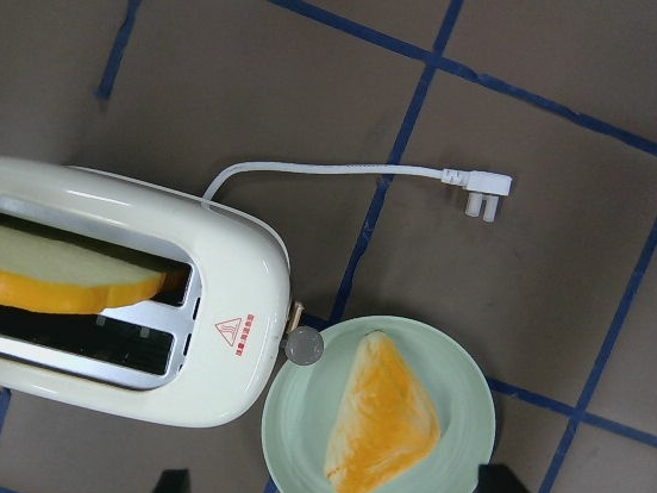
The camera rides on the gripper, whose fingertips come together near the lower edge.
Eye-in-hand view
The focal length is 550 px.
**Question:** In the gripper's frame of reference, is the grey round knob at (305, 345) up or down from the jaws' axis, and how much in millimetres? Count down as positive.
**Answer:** -5

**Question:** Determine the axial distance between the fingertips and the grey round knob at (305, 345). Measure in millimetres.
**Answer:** 179

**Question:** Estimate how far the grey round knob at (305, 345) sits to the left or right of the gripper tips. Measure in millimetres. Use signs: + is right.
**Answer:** -4

